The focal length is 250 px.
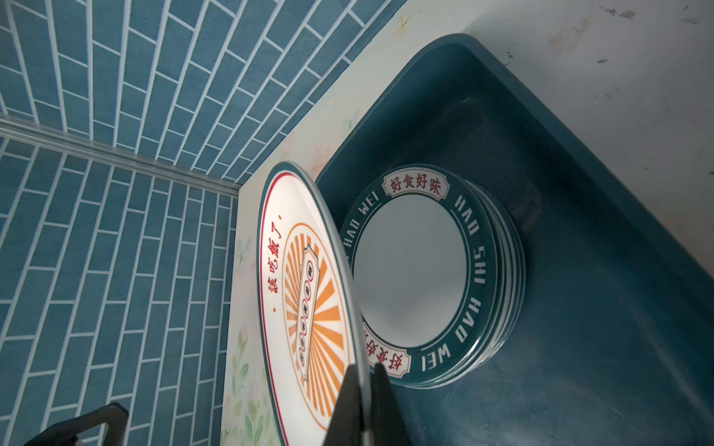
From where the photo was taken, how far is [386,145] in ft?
1.009

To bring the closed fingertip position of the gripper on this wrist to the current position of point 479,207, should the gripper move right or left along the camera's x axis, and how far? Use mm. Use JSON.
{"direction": "right", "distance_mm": 87}

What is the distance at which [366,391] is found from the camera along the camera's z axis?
7.7cm

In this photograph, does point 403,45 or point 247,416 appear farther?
point 247,416

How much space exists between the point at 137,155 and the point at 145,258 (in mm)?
262

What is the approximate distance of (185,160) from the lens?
714mm

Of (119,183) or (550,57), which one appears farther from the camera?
(119,183)

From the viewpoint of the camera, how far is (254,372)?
20.90 inches

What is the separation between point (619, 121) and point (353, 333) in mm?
245

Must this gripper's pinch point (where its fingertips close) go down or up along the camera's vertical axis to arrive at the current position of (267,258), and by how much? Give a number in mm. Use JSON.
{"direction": "up", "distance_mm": 31}

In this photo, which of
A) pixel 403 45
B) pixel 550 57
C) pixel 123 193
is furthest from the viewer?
pixel 123 193

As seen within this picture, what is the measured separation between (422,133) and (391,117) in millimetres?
43

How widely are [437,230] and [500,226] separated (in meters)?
0.049

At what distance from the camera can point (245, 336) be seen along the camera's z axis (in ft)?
1.952

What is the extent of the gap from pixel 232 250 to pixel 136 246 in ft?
0.751

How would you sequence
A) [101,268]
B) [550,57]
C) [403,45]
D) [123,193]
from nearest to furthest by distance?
[550,57], [403,45], [101,268], [123,193]

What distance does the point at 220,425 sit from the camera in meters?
0.659

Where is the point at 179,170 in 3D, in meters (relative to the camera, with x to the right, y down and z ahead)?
(-0.542, -0.175, 0.739)

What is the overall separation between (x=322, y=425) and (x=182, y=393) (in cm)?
69.7

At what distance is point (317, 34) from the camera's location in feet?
1.428

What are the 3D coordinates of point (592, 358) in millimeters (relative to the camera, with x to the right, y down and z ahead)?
(158, 80, 172)

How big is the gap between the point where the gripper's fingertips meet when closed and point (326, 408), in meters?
0.064

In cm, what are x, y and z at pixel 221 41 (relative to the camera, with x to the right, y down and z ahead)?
(-24.4, -31.0, 43.2)

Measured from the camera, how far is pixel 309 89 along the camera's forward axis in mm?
535

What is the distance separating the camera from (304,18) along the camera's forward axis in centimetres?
41.1

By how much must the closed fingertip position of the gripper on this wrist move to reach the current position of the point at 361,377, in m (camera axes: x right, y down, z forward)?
(0.000, -0.009, -0.017)

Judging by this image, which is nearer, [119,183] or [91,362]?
[91,362]
